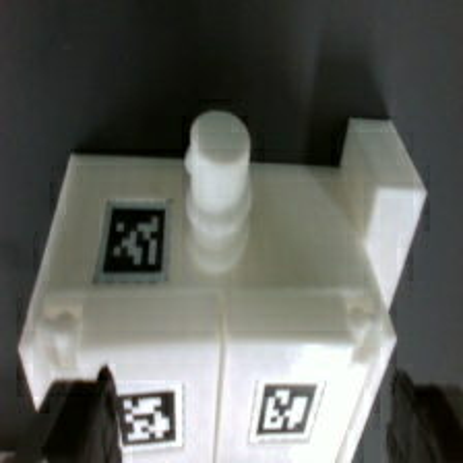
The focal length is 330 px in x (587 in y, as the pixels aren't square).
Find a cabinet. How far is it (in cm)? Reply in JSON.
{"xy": [290, 259], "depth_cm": 12.4}
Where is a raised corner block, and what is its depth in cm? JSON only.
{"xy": [379, 156], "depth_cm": 13.5}
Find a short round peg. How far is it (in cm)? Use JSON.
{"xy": [218, 170], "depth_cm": 10.3}
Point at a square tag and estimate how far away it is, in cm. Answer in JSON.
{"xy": [135, 234], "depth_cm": 12.1}
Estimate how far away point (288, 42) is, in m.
0.13
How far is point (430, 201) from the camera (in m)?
0.17
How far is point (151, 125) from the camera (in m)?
0.14
